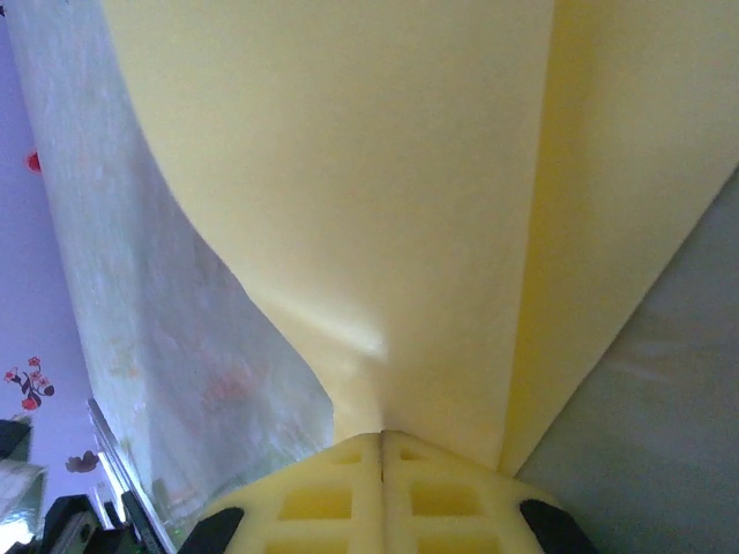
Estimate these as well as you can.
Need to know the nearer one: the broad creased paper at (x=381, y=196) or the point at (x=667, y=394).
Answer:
The point at (x=667, y=394)
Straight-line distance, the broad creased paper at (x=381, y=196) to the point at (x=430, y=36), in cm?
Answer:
2.7cm
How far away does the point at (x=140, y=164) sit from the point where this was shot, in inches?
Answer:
7.8in
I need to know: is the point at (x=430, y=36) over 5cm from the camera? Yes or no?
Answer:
Yes
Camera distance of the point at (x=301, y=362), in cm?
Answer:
12.0cm
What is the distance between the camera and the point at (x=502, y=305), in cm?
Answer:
6.7cm
